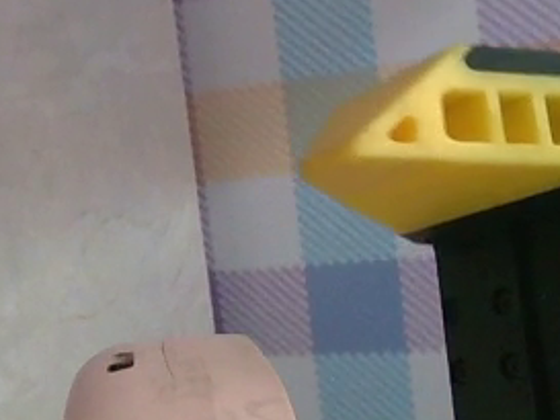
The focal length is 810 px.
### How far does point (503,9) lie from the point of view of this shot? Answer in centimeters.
70.3 cm

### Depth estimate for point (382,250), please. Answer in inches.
29.7 in

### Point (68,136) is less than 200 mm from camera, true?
No

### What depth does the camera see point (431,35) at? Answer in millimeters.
719 mm

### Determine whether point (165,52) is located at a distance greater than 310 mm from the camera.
Yes

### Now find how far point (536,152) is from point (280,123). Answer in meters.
0.605 m

